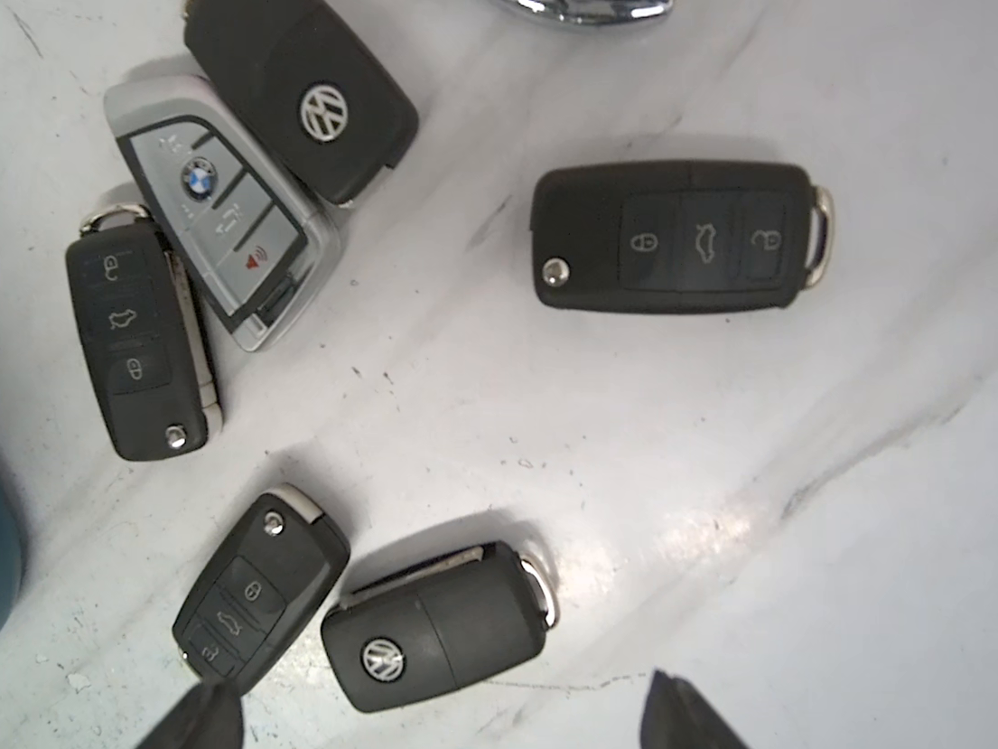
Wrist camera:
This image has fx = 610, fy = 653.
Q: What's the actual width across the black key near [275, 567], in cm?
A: 3
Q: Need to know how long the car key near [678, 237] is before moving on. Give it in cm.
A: 7
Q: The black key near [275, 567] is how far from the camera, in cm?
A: 17
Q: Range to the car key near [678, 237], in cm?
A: 14
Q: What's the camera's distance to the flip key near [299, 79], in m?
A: 0.15
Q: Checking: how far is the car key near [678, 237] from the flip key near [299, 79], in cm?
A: 10
